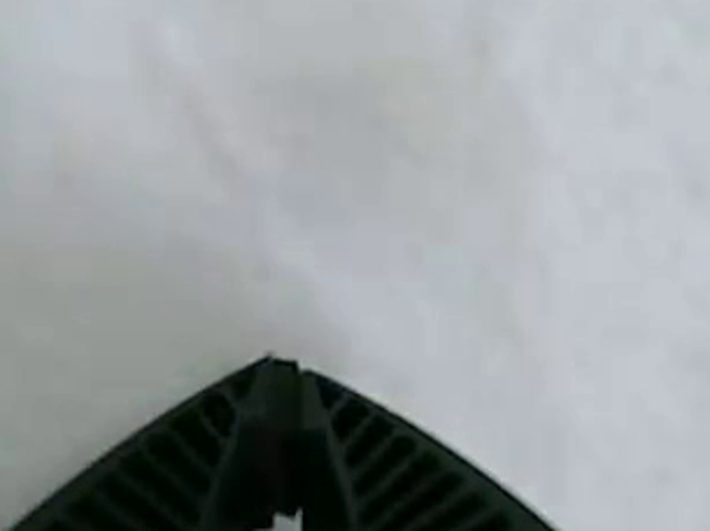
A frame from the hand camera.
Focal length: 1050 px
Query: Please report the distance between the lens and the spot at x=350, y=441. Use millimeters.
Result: 113 millimeters
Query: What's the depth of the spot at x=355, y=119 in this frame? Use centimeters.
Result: 11.4 centimeters
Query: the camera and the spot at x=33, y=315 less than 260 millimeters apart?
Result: yep
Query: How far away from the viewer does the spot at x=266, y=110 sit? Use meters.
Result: 0.115 meters
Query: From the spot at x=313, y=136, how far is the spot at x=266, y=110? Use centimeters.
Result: 0.6 centimeters
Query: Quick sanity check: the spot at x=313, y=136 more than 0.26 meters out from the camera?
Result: nope
